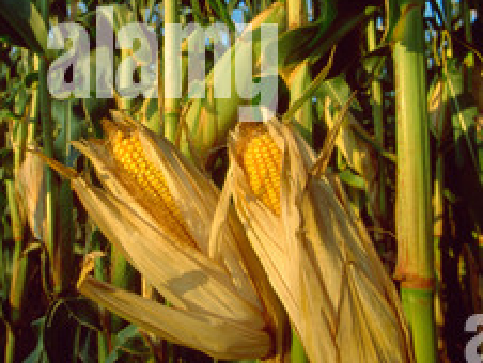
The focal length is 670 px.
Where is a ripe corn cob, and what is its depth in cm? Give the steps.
Pixel: (146, 182)
Endpoints: (107, 122), (193, 246)
Size in pixels = √((193 − 107)² + (246 − 122)²) = 151 px
Actual size ≈ 10.9 cm
Distance = focal length × actual size ÷ size in pixels = 670 × 10.9 ÷ 151 = 48.4 cm
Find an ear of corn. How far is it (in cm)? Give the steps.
Pixel: (176, 246)
Endpoints: (105, 127), (248, 355)
Size in pixels = √((248 − 105)² + (355 − 127)²) = 269 px
Actual size ≈ 18.4 cm
Distance = focal length × actual size ÷ size in pixels = 670 × 18.4 ÷ 269 = 45.8 cm
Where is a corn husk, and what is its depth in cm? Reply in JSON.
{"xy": [334, 295], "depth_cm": 40.0}
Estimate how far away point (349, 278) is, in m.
0.40
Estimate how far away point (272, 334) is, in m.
0.44
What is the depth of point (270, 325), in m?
0.44
